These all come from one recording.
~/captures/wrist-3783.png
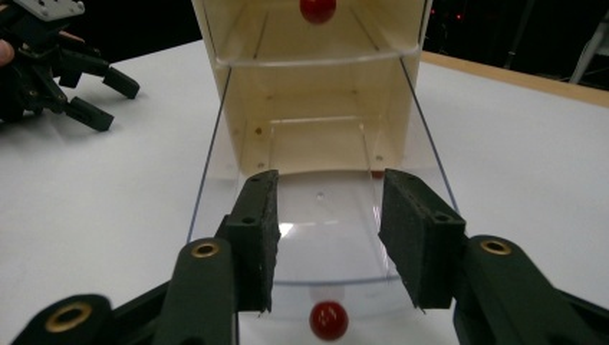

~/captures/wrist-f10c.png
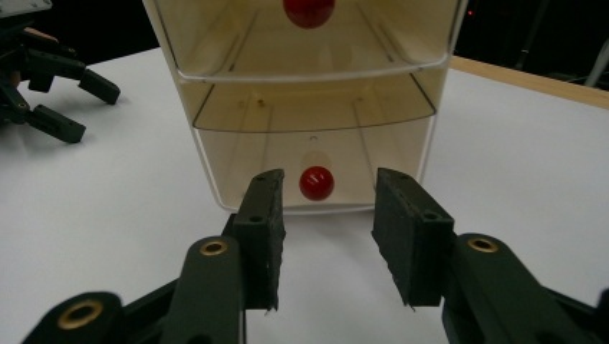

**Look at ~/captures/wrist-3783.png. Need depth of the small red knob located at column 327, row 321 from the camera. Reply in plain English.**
Seen from the camera, the small red knob located at column 327, row 321 lies at a depth of 12.5 cm.

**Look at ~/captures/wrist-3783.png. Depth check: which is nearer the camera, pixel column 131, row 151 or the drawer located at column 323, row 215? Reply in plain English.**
Between pixel column 131, row 151 and the drawer located at column 323, row 215, the one closer to the camera is the drawer located at column 323, row 215.

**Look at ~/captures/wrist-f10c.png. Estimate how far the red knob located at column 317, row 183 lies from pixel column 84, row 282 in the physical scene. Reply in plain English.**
The Euclidean distance from pixel column 84, row 282 to the red knob located at column 317, row 183 measures 15.2 cm.

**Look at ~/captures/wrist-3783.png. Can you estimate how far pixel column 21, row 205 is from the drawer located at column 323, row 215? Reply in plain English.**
Straight-line distance, the drawer located at column 323, row 215 to pixel column 21, row 205: 24.3 cm.

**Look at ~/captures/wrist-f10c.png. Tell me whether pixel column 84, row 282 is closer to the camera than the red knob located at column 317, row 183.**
No.

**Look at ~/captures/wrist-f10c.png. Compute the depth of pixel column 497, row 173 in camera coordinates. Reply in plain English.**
The range from the camera to pixel column 497, row 173 is 23.6 cm.

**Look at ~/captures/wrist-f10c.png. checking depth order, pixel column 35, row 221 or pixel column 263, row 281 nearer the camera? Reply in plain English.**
For pixel column 35, row 221 versus pixel column 263, row 281, closer to the camera is pixel column 263, row 281.

